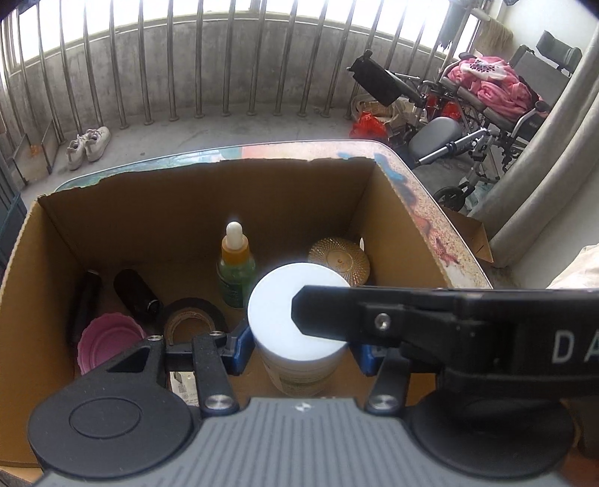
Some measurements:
The z-distance from the camera to the white-lidded jar @ (284, 318) is 11.6 centimetres.
The pink lid @ (108, 336) appears at a camera distance of 19.3 centimetres.
The camera sees the black tape roll @ (193, 318) at a depth of 22.6 centimetres.
Seen from the camera, the dark cylinder @ (136, 292) lies at a depth of 22.3 centimetres.
The depth gap between the green dropper bottle @ (236, 265) and the farther wheelchair @ (486, 112) is 60.9 centimetres.
The z-distance from the camera to the gold-lidded jar @ (339, 259) is 24.3 centimetres.
Relative to the camera, the open cardboard box @ (186, 209) sits at a depth of 21.7 centimetres.
